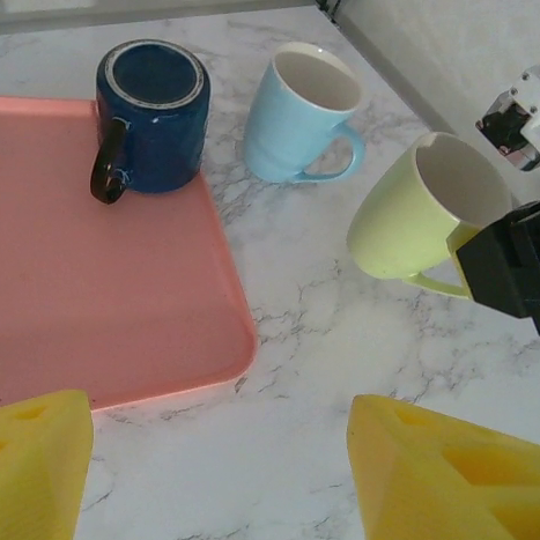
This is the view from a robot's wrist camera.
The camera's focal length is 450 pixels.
**Question:** To pick up the light blue mug located at (283, 132), how wide is it across?
**Answer:** 88 millimeters.

**Question:** Judging by the image, how wide do you think the dark blue mug located at (153, 86) is?
**Answer:** 77 millimeters.

**Question:** Determine the length of the dark blue mug located at (153, 86).
**Answer:** 114 millimeters.

